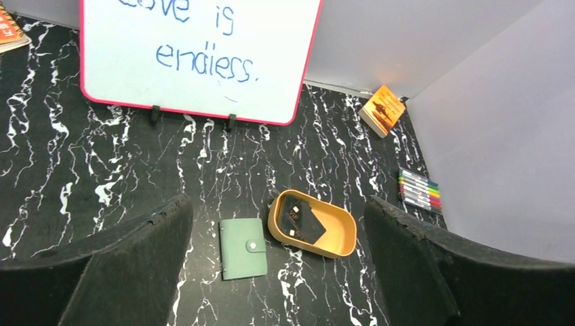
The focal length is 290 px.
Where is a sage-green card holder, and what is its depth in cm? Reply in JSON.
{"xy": [242, 242], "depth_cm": 53.4}
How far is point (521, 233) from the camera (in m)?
0.69
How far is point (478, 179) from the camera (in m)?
0.78
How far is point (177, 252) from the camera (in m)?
0.13
